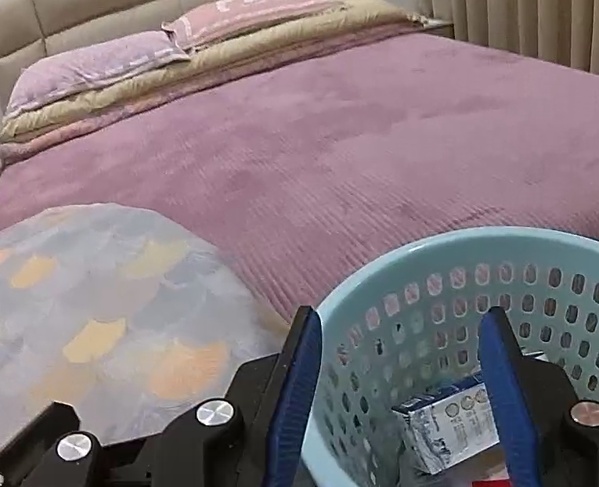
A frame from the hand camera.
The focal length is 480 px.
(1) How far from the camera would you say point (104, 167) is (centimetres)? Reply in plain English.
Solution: From the lens, point (104, 167) is about 119.4cm away.
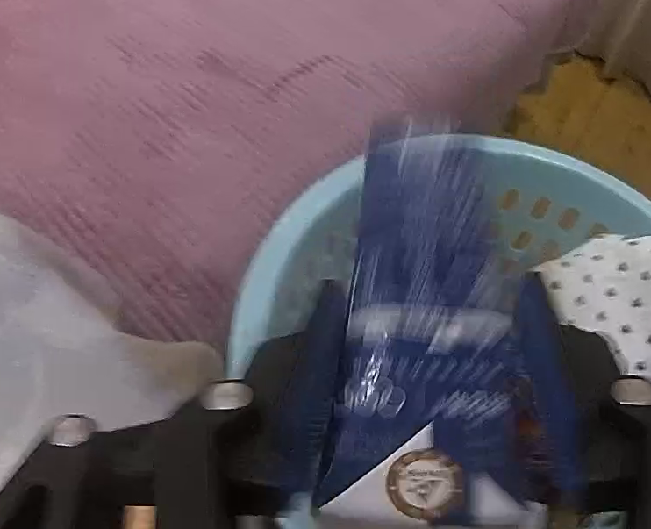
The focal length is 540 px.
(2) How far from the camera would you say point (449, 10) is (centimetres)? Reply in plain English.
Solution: From the lens, point (449, 10) is about 68.0cm away.
